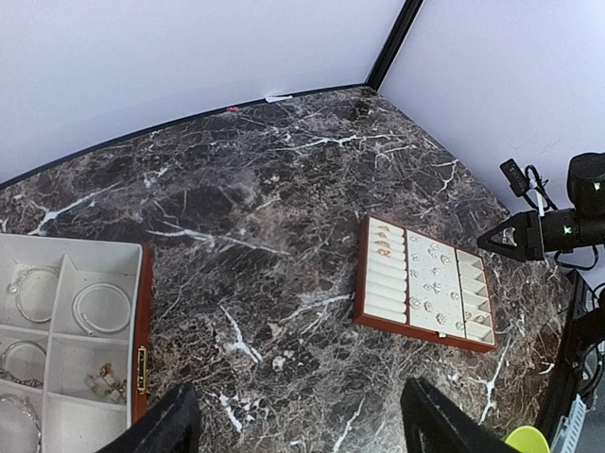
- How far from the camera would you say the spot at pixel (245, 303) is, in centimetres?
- Approximately 33.3cm
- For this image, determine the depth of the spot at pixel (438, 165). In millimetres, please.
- Approximately 623mm
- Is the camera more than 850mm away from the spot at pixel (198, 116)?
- No
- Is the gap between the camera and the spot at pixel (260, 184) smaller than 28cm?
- No
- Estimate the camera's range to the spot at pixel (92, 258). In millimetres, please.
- Approximately 273mm
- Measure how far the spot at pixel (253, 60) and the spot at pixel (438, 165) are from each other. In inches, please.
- Approximately 16.5in
